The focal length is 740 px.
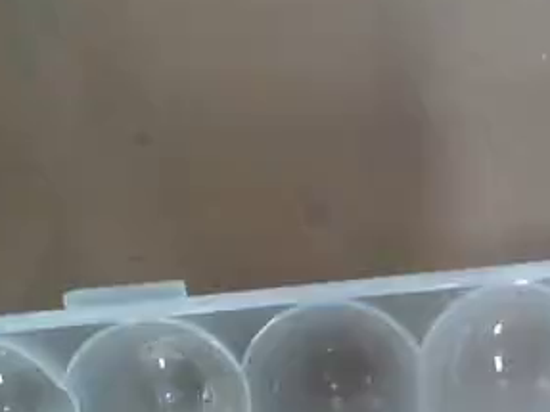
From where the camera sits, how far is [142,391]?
0.220m

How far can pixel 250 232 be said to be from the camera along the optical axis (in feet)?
0.725

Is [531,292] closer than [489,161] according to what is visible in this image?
Yes

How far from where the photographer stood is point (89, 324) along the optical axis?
0.646ft

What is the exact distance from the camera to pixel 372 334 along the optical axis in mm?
195

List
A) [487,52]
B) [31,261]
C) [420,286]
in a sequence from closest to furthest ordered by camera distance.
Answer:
[420,286], [487,52], [31,261]

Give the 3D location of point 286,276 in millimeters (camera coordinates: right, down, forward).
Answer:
(4, 21, 221)

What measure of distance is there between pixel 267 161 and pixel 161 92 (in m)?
0.035

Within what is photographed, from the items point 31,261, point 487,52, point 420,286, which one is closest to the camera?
point 420,286

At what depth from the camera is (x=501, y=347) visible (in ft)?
0.649

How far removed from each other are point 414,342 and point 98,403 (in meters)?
0.091

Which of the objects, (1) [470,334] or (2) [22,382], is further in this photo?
(2) [22,382]

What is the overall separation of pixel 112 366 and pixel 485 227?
0.369ft

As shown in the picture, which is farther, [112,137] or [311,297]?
[112,137]

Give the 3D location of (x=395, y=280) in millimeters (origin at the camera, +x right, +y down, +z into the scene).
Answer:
(30, 19, 184)

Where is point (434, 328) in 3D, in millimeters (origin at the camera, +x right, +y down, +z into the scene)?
(42, 32, 190)

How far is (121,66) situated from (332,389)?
10.8cm

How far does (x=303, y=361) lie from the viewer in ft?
0.665

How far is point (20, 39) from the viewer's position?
0.225 meters

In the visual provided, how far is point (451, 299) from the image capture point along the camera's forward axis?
0.609 feet

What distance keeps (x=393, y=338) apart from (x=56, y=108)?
0.115 meters

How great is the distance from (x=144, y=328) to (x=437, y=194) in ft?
0.290

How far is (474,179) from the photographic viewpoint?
0.209 meters
